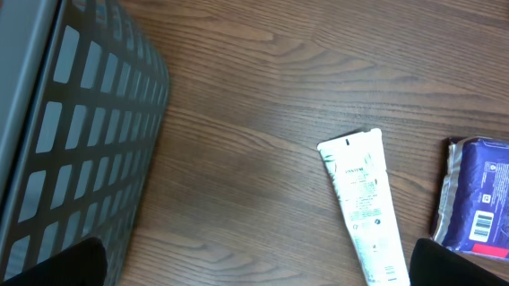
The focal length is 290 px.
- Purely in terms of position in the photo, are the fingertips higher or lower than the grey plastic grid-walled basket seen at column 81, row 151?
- Lower.
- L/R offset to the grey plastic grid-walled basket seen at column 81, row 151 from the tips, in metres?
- Left: 0.106 metres.
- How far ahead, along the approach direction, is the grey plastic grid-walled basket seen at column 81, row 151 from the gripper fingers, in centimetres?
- About 9.0 centimetres.
